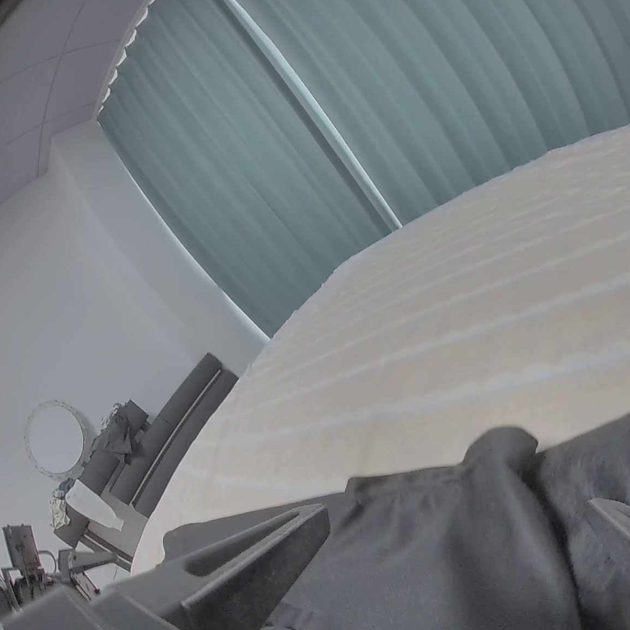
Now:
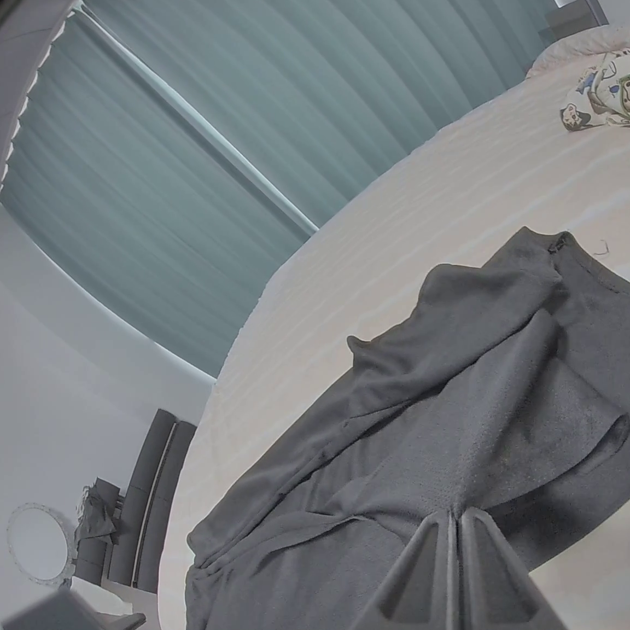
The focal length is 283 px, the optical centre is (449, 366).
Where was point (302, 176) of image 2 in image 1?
[395, 168]
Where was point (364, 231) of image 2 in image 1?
[431, 258]
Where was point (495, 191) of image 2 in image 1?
[603, 278]
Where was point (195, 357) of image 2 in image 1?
[256, 314]
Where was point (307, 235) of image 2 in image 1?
[387, 230]
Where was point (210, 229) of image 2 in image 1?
[294, 199]
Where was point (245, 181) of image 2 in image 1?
[338, 160]
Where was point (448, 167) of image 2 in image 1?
[548, 205]
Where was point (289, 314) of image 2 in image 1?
[328, 330]
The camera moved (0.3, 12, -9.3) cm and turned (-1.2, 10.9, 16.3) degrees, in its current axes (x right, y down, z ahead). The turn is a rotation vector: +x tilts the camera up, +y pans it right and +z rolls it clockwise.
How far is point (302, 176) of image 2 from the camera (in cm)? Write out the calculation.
In image 1: (395, 168)
Lens distortion: too large to triangulate
Estimated depth: about 121.1 cm
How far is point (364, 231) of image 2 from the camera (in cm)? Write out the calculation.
In image 1: (431, 258)
Lens distortion: too large to triangulate
Estimated depth: about 58.7 cm
